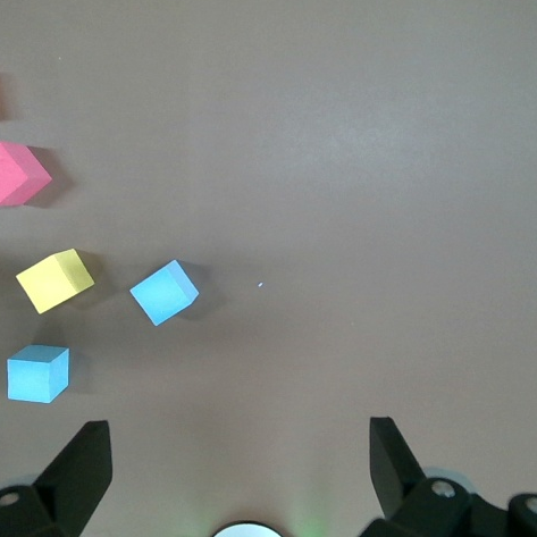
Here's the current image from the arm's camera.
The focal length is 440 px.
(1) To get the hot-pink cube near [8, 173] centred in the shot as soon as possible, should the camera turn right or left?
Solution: Left
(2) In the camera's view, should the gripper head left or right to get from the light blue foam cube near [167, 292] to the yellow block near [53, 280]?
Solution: Left
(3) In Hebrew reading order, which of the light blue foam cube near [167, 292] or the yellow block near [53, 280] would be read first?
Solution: The light blue foam cube
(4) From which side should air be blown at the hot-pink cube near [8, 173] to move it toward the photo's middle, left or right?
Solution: Left
